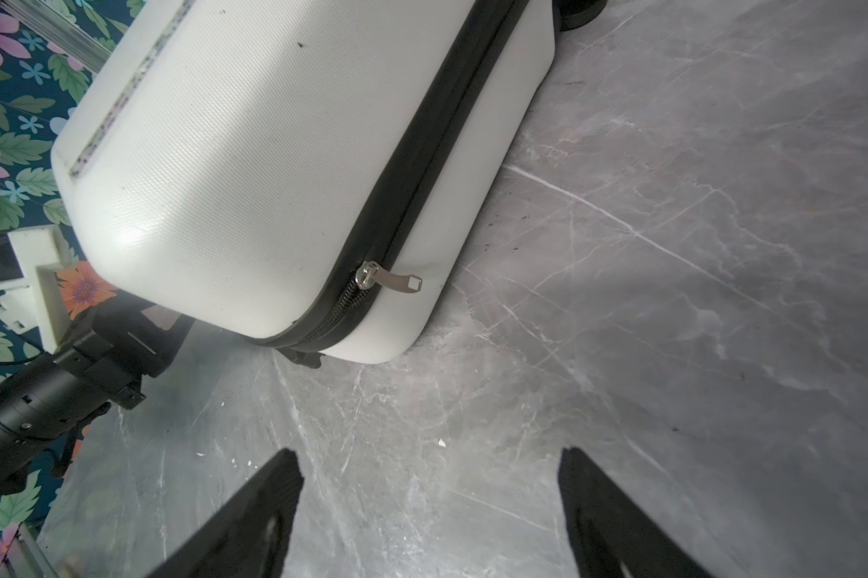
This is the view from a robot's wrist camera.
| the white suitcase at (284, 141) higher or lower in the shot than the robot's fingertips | Higher. |
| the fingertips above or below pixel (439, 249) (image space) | Below. |
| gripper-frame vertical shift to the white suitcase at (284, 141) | 75 mm up. |
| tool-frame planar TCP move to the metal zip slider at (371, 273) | 26 mm to the left, then 13 mm up. |
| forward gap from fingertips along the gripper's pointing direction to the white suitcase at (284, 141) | 80 mm. |
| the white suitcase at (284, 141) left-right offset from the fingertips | 55 mm to the left. |
